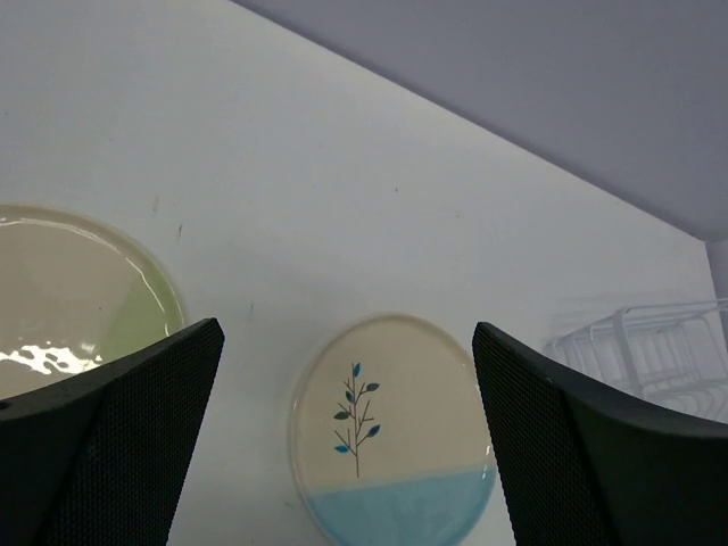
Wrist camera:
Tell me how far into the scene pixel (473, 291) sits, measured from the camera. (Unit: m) Relative to the camera, pixel (473, 291) sits at a depth of 0.482 m.
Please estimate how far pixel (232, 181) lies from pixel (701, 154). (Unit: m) The real-world distance between pixel (232, 181) and pixel (701, 154) is approximately 0.607 m.
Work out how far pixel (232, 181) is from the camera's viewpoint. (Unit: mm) Seen from the camera, pixel (232, 181) lies at a depth of 395 mm.
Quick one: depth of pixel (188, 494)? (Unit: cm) The camera sees pixel (188, 494) at a depth of 30.8 cm.
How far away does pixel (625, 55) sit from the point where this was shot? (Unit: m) Seen from the camera, pixel (625, 55) lies at a depth of 0.469 m.
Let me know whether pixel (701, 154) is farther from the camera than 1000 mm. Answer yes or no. no
